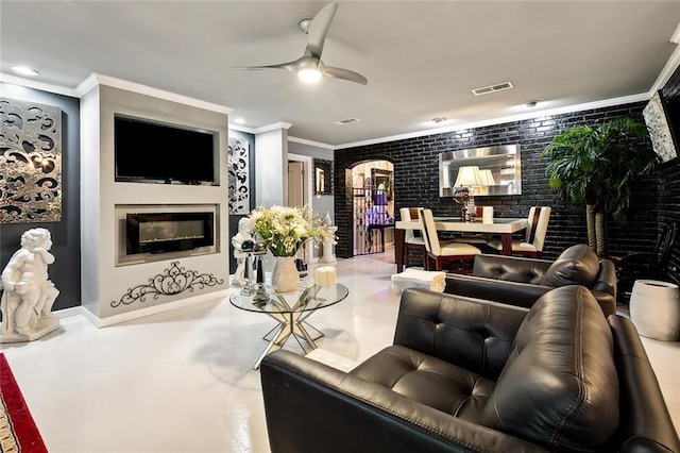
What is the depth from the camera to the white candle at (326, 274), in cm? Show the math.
Opposite edges: (314, 276), (336, 276)
True size parallel to the image plane ≈ 17.7 cm
Apparent size = 336 - 314 = 22 px
Focal length ≈ 350 px
Depth = focal length * true size / apparent size = 350 * 17.7 / 22 = 281.6 cm
